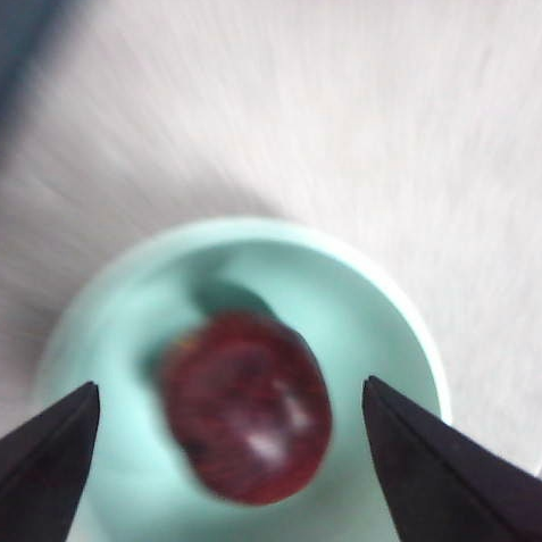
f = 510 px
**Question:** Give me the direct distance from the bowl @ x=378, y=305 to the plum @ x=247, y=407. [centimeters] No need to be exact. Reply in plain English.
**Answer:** About 5 cm, straight-line.

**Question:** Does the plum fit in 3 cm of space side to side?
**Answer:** no

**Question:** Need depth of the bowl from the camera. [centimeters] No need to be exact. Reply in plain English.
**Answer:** 16 cm, roughly.

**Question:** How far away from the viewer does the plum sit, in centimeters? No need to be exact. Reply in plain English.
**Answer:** The depth is 15 cm.

